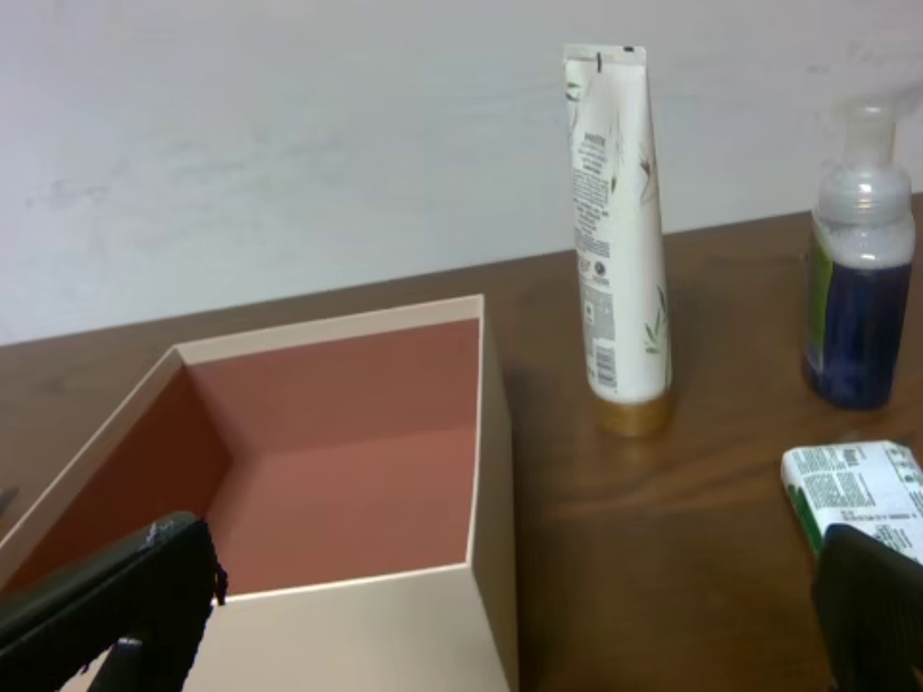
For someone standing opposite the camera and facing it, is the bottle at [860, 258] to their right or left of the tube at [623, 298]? left
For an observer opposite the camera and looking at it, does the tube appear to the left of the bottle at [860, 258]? no
